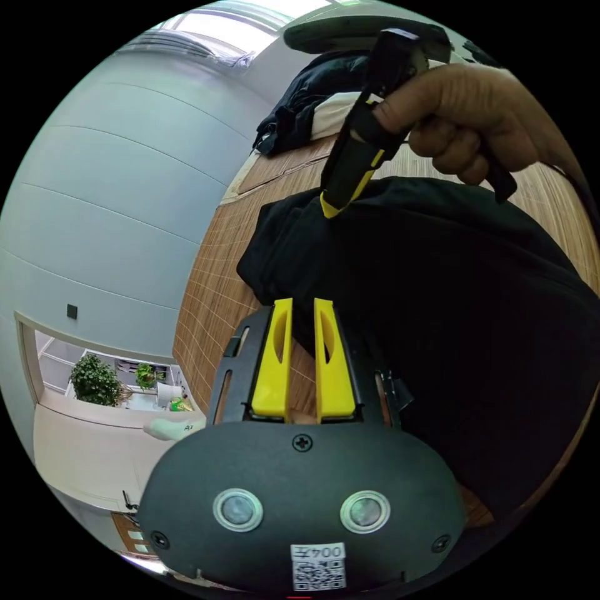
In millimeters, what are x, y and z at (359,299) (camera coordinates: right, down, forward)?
(55, -7, 166)

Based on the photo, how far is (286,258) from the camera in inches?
9.53

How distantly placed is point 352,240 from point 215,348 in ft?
1.483

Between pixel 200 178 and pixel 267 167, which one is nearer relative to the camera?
pixel 267 167

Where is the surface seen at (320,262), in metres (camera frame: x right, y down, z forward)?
(0.020, -0.051, 0.203)

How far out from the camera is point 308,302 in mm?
208

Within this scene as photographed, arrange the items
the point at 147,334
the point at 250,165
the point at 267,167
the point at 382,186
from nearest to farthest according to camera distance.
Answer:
1. the point at 382,186
2. the point at 267,167
3. the point at 250,165
4. the point at 147,334

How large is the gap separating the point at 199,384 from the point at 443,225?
67.5cm

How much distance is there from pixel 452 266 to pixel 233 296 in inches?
17.82

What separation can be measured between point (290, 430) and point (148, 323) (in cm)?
158.6

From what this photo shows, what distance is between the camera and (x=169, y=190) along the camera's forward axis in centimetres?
93.7

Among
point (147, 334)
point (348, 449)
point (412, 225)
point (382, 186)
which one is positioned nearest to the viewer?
point (348, 449)

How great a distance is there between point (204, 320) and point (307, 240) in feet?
1.644

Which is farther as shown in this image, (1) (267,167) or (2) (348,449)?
(1) (267,167)

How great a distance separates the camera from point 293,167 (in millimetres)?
415

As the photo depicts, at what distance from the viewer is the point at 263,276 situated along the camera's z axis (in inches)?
10.91

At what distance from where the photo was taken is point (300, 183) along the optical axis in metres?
0.368

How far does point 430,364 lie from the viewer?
114 mm

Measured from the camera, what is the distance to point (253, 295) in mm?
379

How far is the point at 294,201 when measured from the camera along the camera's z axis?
27.7 centimetres

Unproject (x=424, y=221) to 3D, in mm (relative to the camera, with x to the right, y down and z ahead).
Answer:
(114, -79, 131)

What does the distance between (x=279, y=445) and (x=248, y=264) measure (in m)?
0.352
